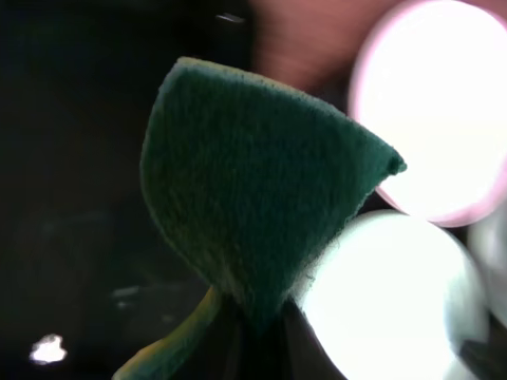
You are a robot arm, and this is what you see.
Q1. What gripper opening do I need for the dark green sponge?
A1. 6.2cm

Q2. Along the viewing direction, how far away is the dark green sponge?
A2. 8.8cm

